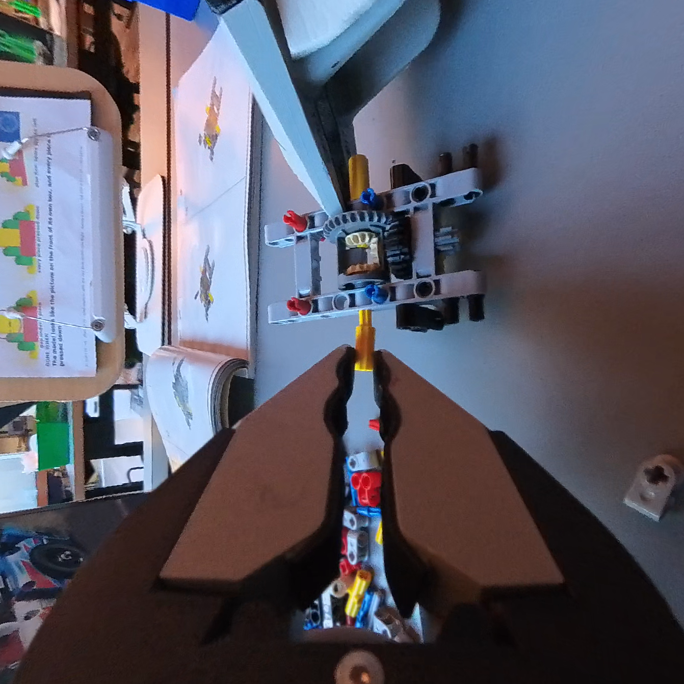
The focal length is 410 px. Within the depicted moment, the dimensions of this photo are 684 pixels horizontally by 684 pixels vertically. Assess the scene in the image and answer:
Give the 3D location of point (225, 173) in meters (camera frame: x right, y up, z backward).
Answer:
(-0.089, 0.126, -0.344)

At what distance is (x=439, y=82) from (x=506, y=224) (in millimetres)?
68

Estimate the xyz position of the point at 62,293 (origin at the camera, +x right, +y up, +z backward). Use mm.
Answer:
(-284, 43, -446)

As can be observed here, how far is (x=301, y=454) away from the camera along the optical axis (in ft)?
0.282

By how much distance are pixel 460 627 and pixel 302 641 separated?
0.022 m

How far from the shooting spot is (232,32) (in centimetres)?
13.8

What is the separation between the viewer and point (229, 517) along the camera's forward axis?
72mm

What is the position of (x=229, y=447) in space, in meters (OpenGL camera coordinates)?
(-0.025, -0.024, -0.089)

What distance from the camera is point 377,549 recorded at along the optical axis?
181 millimetres

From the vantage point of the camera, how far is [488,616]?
0.181 feet

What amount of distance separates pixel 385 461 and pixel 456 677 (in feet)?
0.142

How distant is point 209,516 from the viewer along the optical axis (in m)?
0.072

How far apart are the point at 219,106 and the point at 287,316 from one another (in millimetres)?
270

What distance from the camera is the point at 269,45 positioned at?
13.7 centimetres

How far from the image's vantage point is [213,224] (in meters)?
0.363

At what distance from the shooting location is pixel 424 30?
155 mm
